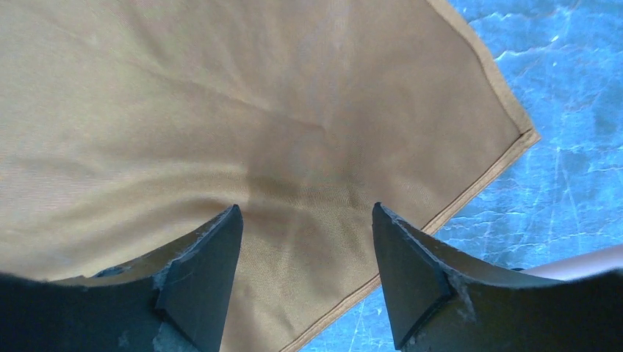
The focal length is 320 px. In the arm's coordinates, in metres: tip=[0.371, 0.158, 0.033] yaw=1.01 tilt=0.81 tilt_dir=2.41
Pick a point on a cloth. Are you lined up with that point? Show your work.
Cloth: at (299, 109)
Where the gripper would land if lowered vertically: (299, 203)
Error right in the picture ≈ 0.001 m
Error up in the picture ≈ 0.050 m
Picture right, in the arm's axes = (cos(yaw), sin(yaw)) = (cos(1.01), sin(1.01)) = (0.532, 0.847)
Picture up, in the arm's axes = (-sin(yaw), cos(yaw)) = (-0.847, 0.532)
Move = error right * picture right + error up * picture up = 0.001 * (0.532, 0.847) + 0.050 * (-0.847, 0.532) = (-0.042, 0.027) m
Target = tip + move = (0.371, 0.158) + (-0.042, 0.027) = (0.329, 0.185) m
Length of the move = sqrt((-0.042)^2 + 0.027^2) = 0.050 m
Lined up (within 0.02 m)? 0.050 >= 0.02, so no
